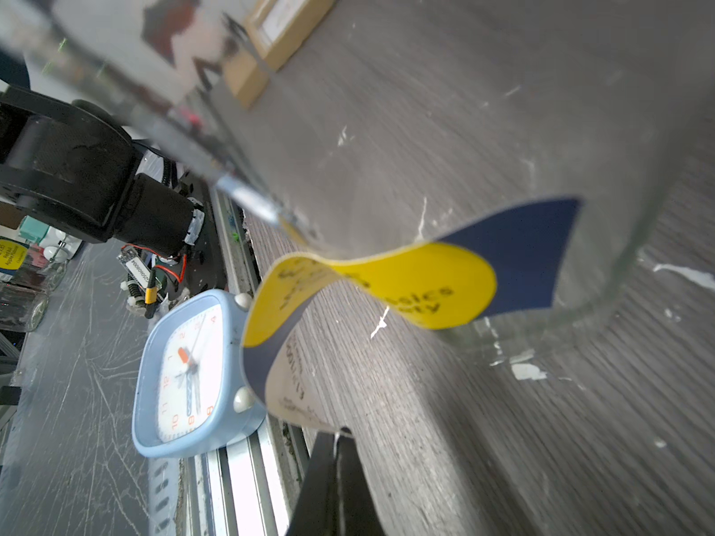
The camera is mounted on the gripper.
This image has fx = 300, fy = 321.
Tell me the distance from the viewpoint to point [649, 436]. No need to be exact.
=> I'd estimate 0.10 m.
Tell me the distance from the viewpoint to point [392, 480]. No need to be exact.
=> I'd estimate 0.14 m.
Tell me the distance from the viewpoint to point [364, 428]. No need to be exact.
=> I'd estimate 0.15 m.
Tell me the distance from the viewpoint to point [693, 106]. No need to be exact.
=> I'd estimate 0.12 m.
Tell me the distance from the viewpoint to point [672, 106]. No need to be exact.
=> I'd estimate 0.13 m.
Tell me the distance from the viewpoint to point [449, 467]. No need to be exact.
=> I'd estimate 0.13 m.
